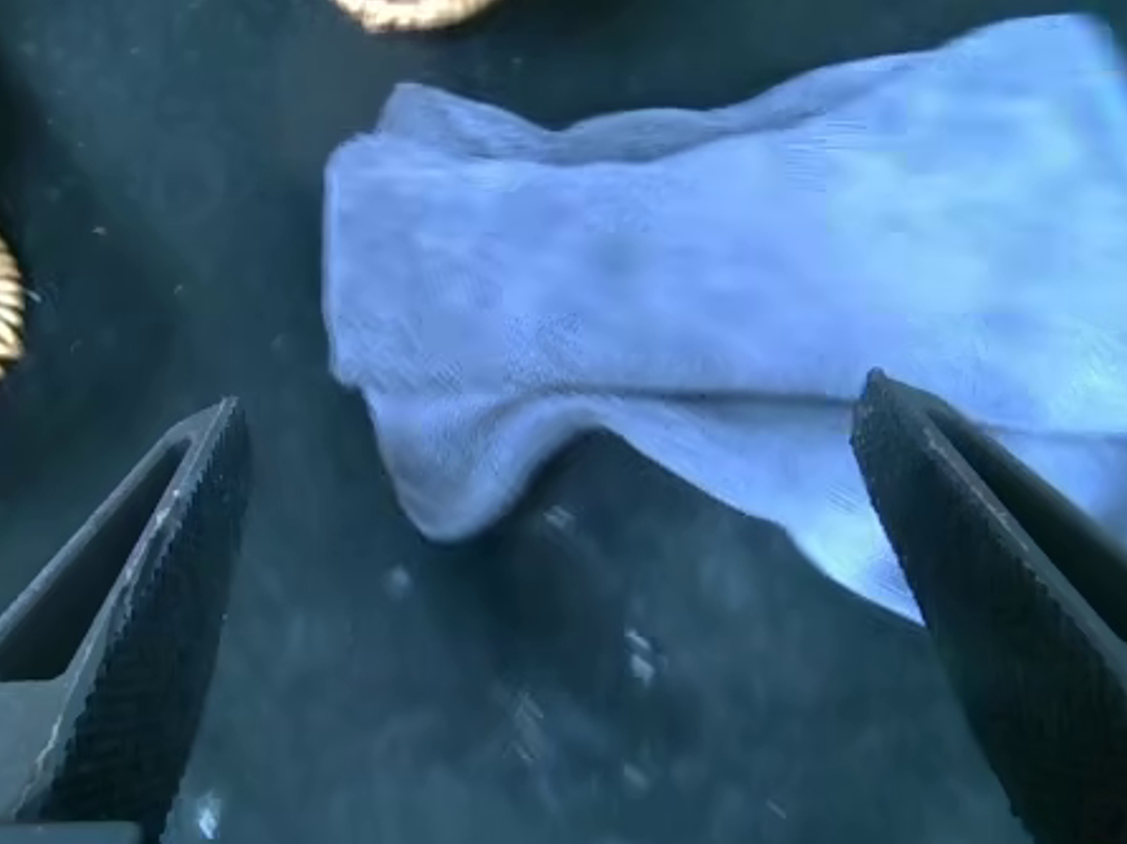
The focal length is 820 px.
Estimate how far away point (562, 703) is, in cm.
18.0
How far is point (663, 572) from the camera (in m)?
0.182
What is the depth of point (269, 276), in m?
0.184
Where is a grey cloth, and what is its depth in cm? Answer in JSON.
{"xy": [645, 276], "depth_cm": 14.3}
